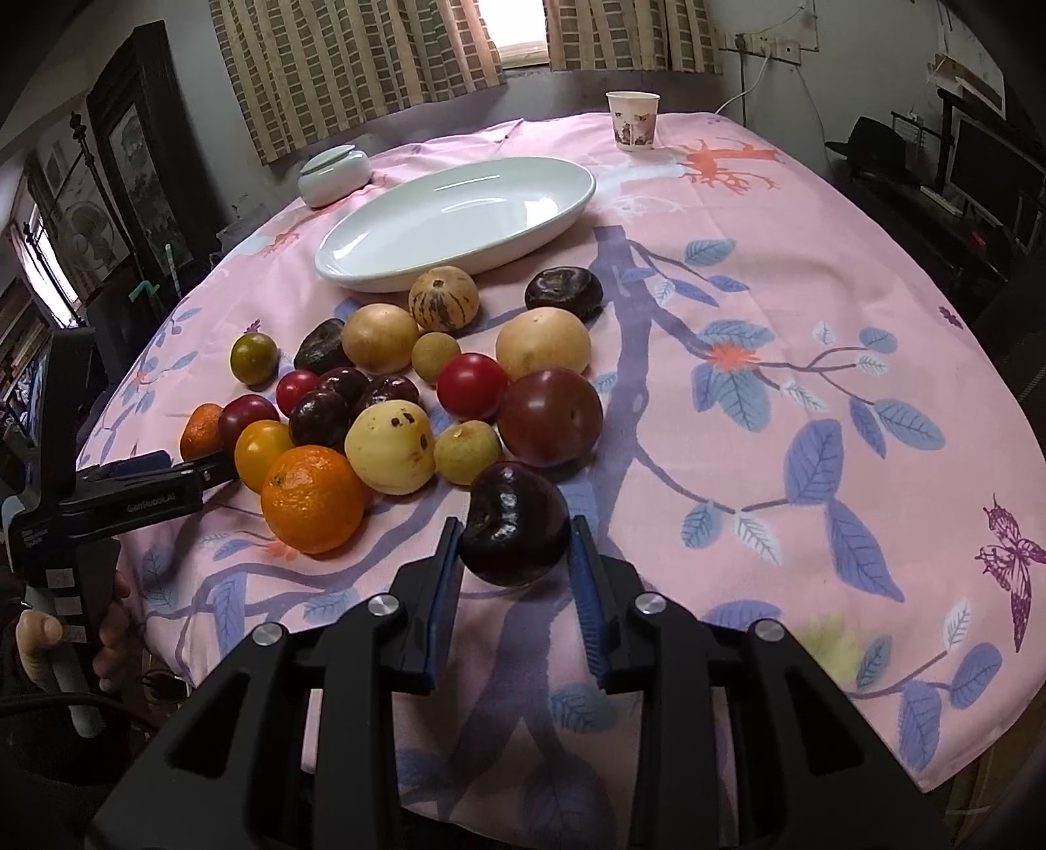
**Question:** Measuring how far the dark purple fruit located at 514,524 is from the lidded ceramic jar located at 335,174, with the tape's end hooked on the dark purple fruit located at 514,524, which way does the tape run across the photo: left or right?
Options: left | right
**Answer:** left

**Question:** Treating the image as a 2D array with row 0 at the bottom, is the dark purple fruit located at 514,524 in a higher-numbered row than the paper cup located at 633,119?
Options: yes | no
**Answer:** no

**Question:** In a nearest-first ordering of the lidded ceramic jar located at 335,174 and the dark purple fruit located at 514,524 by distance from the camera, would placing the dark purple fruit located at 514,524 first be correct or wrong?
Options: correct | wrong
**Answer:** correct

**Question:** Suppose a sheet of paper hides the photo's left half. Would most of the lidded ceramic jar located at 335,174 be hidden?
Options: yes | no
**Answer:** yes

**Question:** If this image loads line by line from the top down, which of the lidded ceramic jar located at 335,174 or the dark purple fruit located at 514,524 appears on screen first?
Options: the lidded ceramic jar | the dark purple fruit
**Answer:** the lidded ceramic jar

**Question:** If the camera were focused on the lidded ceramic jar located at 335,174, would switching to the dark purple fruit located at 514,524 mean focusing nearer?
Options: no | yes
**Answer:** yes

